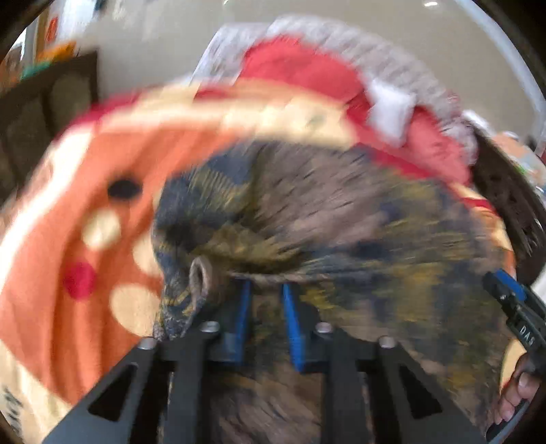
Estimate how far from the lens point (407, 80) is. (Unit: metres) 0.502 metres
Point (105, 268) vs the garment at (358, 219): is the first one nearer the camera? Yes
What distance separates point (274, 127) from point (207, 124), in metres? 0.069 metres
